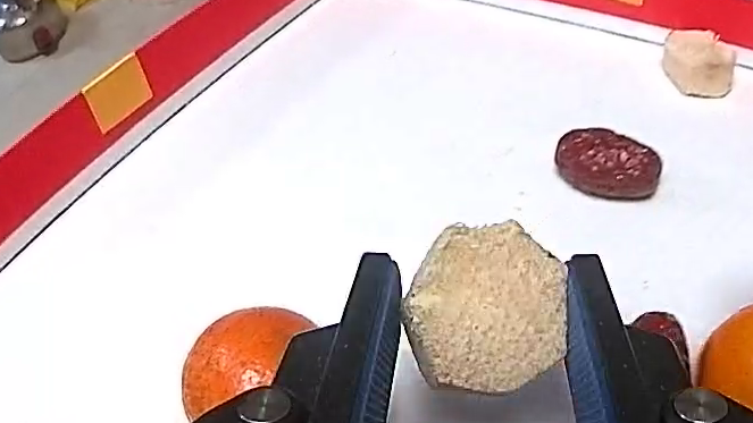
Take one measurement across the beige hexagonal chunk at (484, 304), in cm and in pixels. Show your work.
Physical size ~ 2.7 cm
Endpoints: (484, 227), (484, 392)
Size in pixels = 392 - 227 = 165 px
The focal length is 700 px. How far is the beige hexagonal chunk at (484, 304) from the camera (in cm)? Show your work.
Depth = focal length * physical size / size in pixels = 700 * 2.7 / 165 = 11.5 cm
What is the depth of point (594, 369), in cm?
8.8
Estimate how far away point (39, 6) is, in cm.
166.7
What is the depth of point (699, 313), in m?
0.165
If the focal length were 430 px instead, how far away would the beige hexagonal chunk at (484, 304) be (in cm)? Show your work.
Depth = focal length * physical size / size in pixels = 430 * 2.7 / 165 = 7.0 cm
